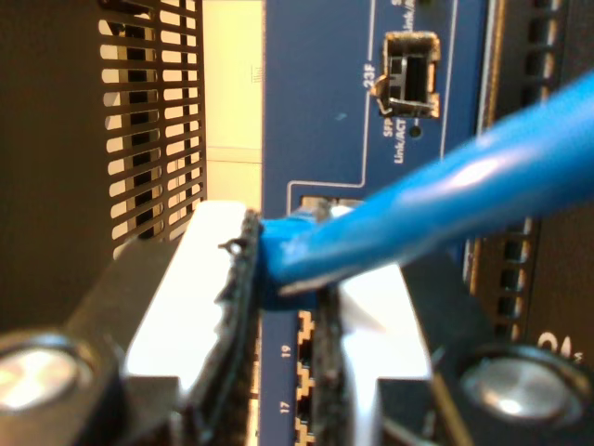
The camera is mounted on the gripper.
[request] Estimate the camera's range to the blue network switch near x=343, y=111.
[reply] 115 mm.
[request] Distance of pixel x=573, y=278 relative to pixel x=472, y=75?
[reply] 42 mm.
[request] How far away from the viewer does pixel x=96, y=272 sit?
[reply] 348 mm.
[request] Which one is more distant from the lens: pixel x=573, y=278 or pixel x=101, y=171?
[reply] Pixel x=101, y=171.
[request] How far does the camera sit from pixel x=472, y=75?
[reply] 108 mm.
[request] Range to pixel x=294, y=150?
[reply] 119 mm.
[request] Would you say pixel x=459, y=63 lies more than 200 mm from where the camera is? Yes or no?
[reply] No.
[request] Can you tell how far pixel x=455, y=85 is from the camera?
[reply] 110 mm.
